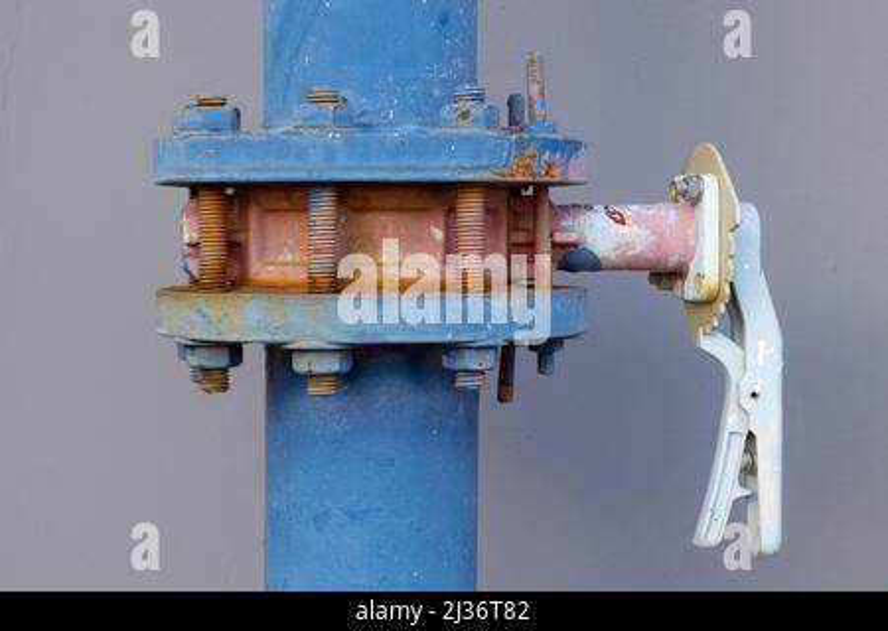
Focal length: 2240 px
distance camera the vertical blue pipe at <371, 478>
117.5 cm

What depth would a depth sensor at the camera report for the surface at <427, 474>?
118.4 cm

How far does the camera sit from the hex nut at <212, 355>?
117.1 cm

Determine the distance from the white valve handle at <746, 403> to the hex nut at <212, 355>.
29.7 cm

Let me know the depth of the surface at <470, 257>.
113.5 cm

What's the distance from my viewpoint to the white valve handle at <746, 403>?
123.6 cm

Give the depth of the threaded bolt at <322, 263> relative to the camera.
113.4 cm

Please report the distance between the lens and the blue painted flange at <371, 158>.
111.8 cm

